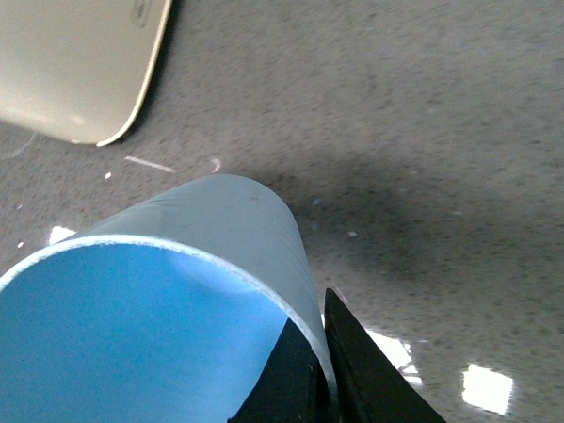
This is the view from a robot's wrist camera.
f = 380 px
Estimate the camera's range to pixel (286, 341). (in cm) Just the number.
7.7
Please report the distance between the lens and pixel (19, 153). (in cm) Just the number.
38.0
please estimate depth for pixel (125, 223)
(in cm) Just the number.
7.4
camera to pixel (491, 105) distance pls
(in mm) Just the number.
234
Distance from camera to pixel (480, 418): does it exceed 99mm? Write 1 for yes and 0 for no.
1
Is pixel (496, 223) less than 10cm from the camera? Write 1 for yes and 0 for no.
0
